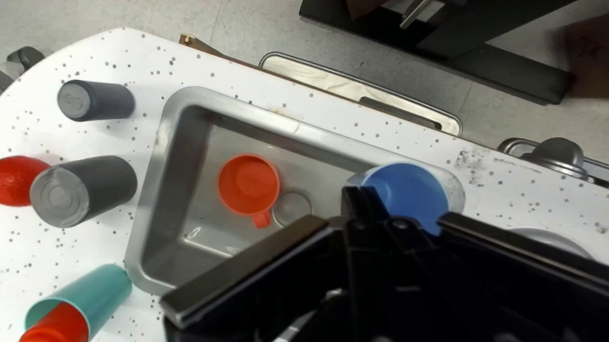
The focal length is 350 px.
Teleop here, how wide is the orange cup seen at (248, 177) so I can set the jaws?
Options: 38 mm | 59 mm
59 mm

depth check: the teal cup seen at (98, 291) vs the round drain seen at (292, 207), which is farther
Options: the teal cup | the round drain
the round drain

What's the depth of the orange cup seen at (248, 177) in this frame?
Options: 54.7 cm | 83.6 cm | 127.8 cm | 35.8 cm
35.8 cm

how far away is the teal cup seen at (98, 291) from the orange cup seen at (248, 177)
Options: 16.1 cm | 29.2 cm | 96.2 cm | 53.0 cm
16.1 cm

